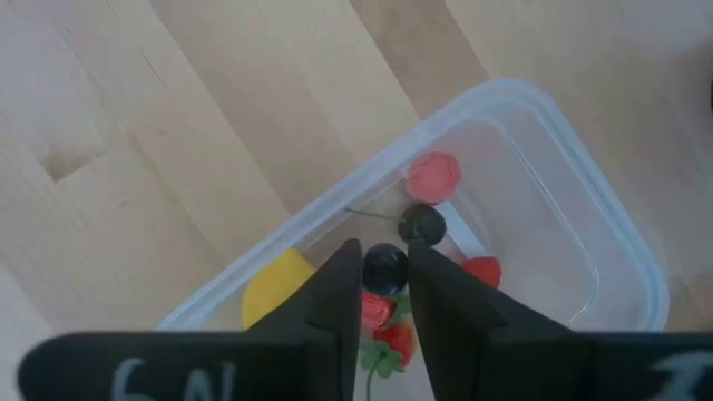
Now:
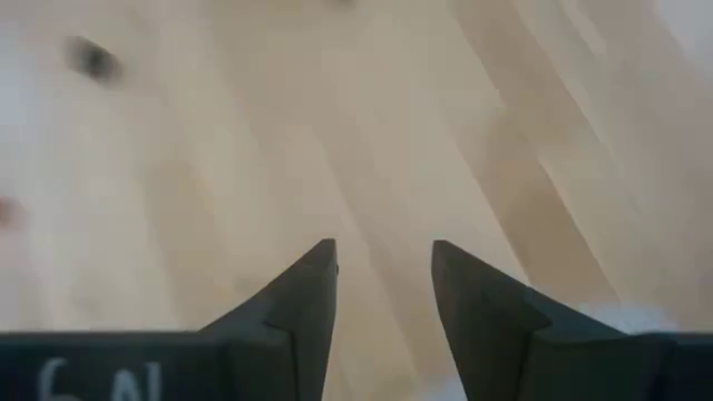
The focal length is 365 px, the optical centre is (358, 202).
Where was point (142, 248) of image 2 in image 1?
out of view
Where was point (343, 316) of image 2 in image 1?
[190, 182]
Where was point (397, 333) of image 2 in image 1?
[259, 189]
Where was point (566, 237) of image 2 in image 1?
[443, 44]
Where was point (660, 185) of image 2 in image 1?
out of view
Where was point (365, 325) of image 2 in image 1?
[219, 187]
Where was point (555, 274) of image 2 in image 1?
[433, 90]
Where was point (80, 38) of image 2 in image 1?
out of view
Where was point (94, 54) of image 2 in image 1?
out of view
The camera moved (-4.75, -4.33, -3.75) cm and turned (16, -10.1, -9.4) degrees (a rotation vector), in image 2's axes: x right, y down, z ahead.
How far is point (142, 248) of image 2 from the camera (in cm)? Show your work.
In image 1: out of view, so can't triangulate
Depth by eye: about 26.3 cm
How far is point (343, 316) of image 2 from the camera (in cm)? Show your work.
In image 1: (190, 182)
Lens distortion: small
With the camera's turn undone = (190, 182) rotated by (-16, 10.1, 9.4) degrees = (258, 262)
Disparity in x = 258 - 343 = -85 px
Pixels from centre = 258 - 358 = -100 px
Depth = (focal length * move right - pixels from centre * move ahead) / disparity = (365 * (-4.75) - (-100) * (-3.75)) / (-85) = (-1733.75 - 375) / (-85) = -2108.75 / (-85) = 24.8 cm
